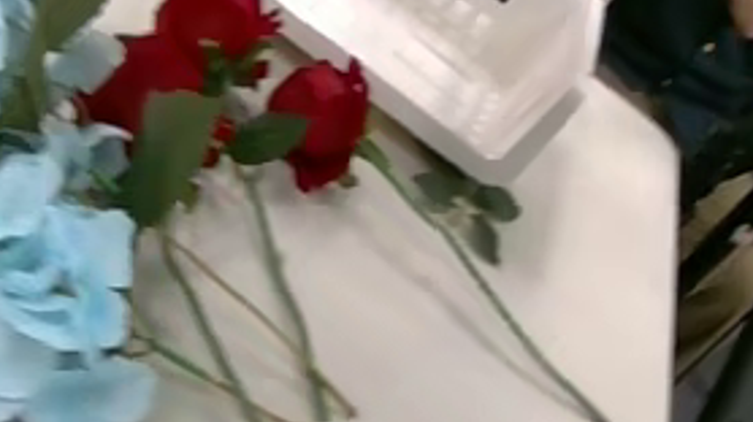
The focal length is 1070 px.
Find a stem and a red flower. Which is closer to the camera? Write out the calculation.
Stem: at (369, 152), depth ~ 77.1 cm
Red flower: at (339, 109), depth ~ 68.5 cm
Depths: 68.5 < 77.1
Answer: red flower
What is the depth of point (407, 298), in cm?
67.9
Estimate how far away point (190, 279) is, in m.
0.571
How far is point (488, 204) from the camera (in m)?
0.834
